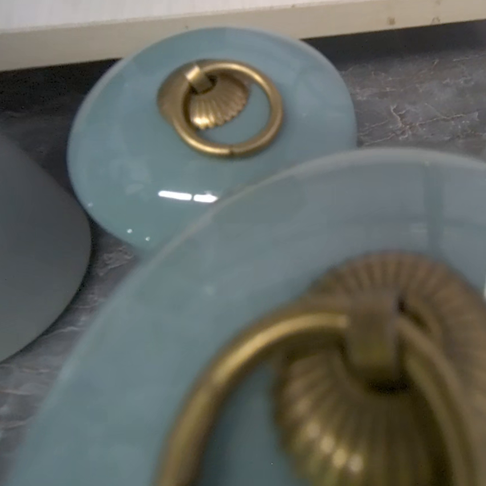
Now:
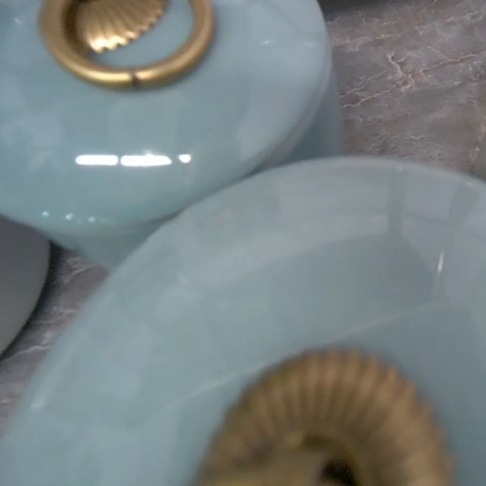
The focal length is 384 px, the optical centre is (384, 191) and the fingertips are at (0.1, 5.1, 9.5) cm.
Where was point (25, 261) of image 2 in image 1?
[76, 248]
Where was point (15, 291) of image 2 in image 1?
[64, 273]
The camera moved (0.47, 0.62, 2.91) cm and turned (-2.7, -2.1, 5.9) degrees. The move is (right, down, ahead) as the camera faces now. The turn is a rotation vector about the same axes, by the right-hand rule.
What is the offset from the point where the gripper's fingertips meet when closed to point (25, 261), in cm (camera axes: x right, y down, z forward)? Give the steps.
Match in image 1: (76, 248)
Lens distortion: small
Corrected for the turn = (76, 248) rotated by (2.7, 2.1, -5.9) degrees = (107, 258)
Shift in x = 107 - 25 = 82 px
Pixels from centre = 107 - 384 = -277 px
Depth = (focal length * move right - pixels from centre * move ahead) / shift = (384 * 0.47 - (-277) * 2.91) / 82 = (180.48 - (-806.07)) / 82 = 986.55 / 82 = 12.0 cm
Right of the camera = (x - centre x) * depth / focal length = (25 - 384) * 12.0 / 384 = -11.2 cm
Down from the camera = (y - centre y) * depth / focal length = (261 - 191) * 12.0 / 384 = 2.2 cm
Offset = (right, down, depth) - fingertips = (-11.2, 2.2, 12.0) - (0.1, 5.1, 9.5) = (-11.3, -2.9, 2.5) cm
Would the fingertips close on that exact spot? no
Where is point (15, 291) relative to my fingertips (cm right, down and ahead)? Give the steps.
Match in image 1: (64, 273)
Lens distortion: small
Corrected for the turn = (64, 273) rotated by (2.7, 2.1, -5.9) degrees = (99, 283)
Shift in x = 99 - 15 = 84 px
Pixels from centre = 99 - 384 = -285 px
Depth = (focal length * move right - pixels from centre * move ahead) / shift = (384 * 0.47 - (-285) * 2.91) / 84 = (180.48 - (-829.35)) / 84 = 1009.83 / 84 = 12.0 cm
Right of the camera ≈ -11.6 cm
Down from the camera ≈ 2.9 cm
Offset = (right, down, depth) - fingertips = (-11.6, 2.9, 12.0) - (0.1, 5.1, 9.5) = (-11.7, -2.2, 2.5) cm
Would the fingertips close on that exact spot? no
